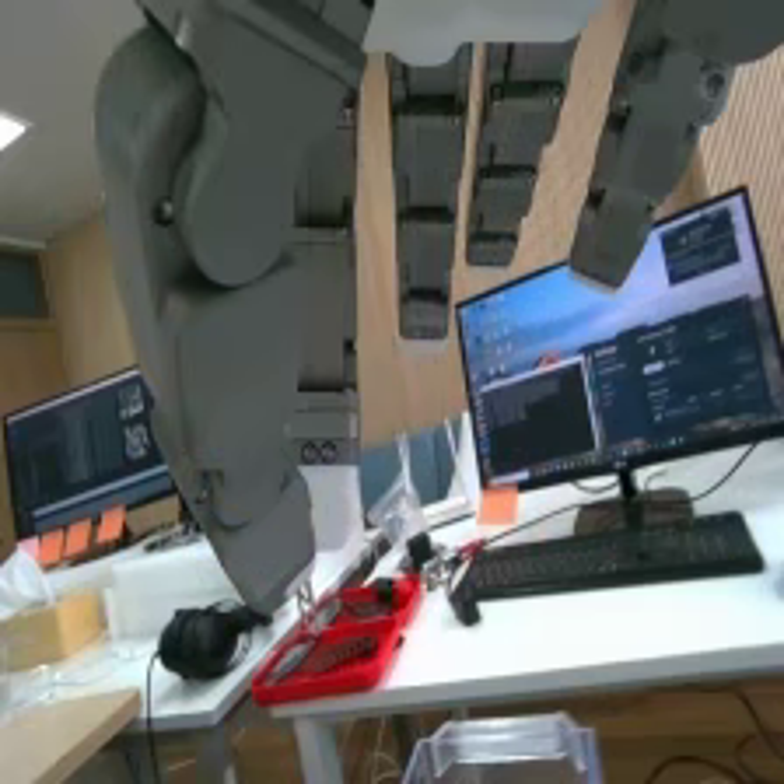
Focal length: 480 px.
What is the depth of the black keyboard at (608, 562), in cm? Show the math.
Actual size ~ 42.8 cm
Opposite edges: (454, 590), (750, 538)
Size in the image = sqrt((750 - 454)**2 + (590 - 538)**2) = 301 px
Depth = focal length * actual size / size in the image = 480 * 42.8 / 301 = 68.3 cm
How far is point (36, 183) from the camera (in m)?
3.608
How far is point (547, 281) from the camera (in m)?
0.962
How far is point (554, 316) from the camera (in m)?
0.951
